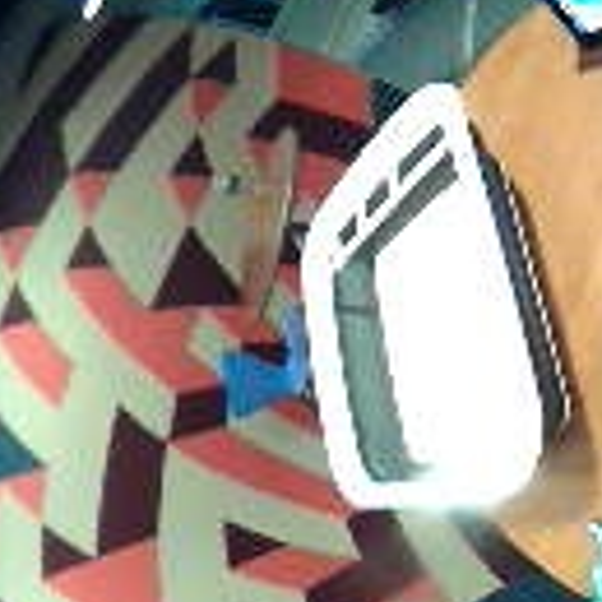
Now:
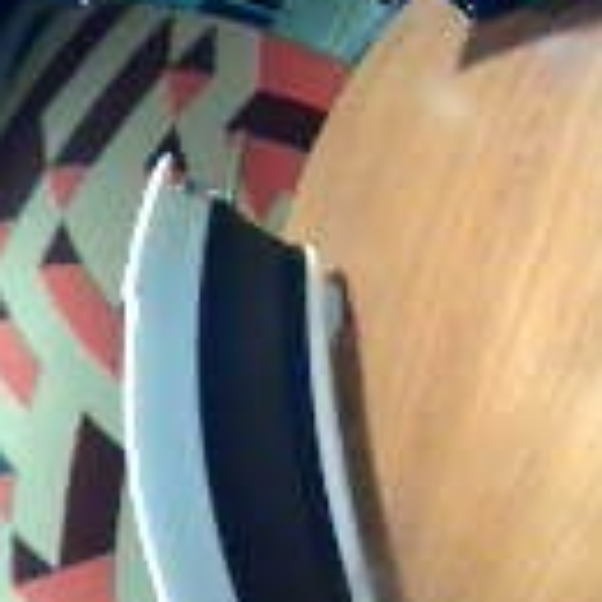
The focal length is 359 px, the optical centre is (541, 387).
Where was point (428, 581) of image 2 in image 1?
[593, 322]
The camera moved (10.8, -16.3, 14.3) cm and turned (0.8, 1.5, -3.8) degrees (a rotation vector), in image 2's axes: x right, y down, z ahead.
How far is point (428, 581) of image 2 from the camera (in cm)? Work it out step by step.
Same point in image 1: (593, 322)
Lens distortion: too large to triangulate
Depth by eye ≈ 18.4 cm
